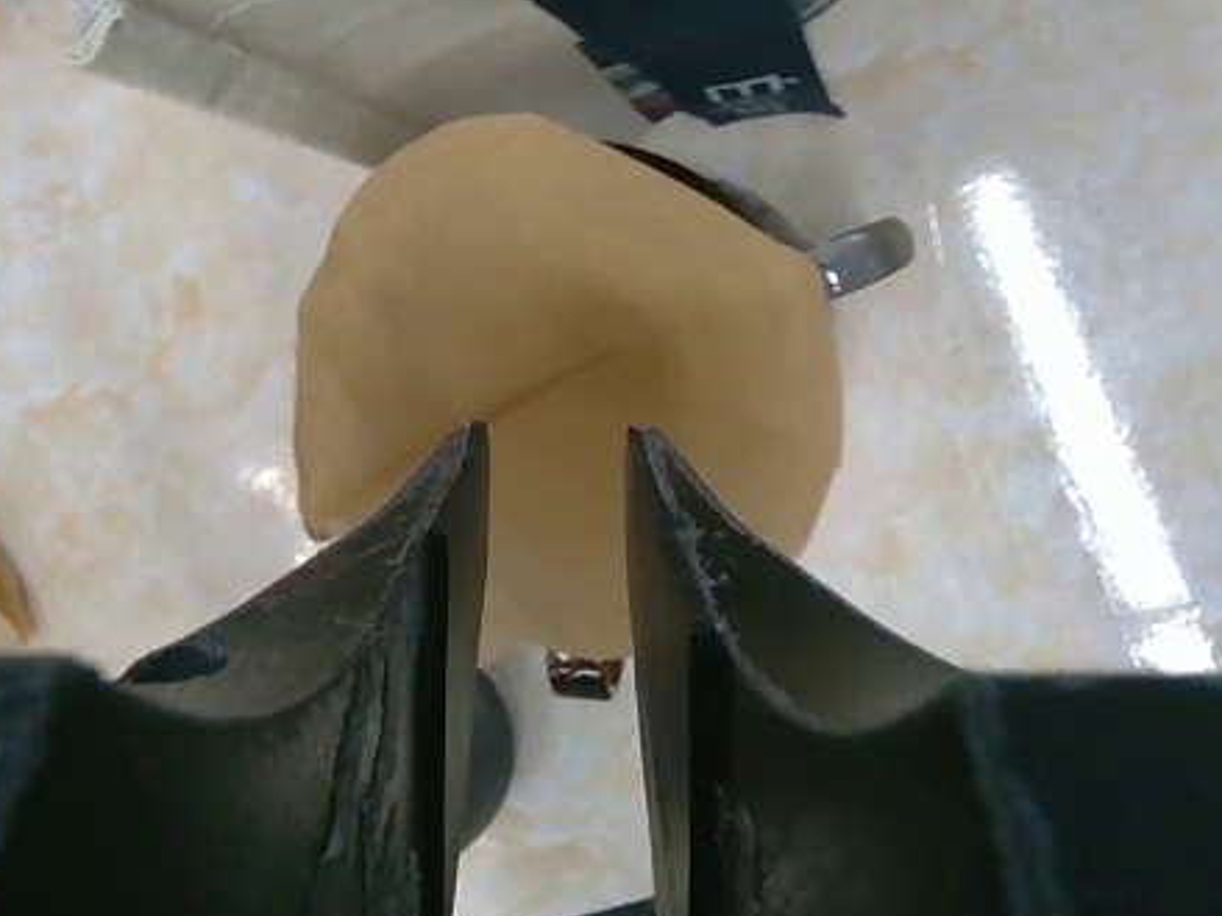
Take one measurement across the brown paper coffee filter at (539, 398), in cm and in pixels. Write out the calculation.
Real size: about 10.7 cm
Opposite edges: (311, 284), (809, 533)
Apparent size = sqrt((809 - 311)^2 + (533 - 284)^2) = 557 px
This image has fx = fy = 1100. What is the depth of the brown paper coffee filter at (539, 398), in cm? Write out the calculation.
Distance from the camera = focal length * real size / apparent size = 1100 * 10.7 / 557 = 21.1 cm
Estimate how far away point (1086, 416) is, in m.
0.37
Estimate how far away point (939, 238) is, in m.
0.38
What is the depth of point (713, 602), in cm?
8.7
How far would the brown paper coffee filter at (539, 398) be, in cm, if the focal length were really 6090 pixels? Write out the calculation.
Distance from the camera = focal length * real size / apparent size = 6090 * 10.7 / 557 = 117.0 cm
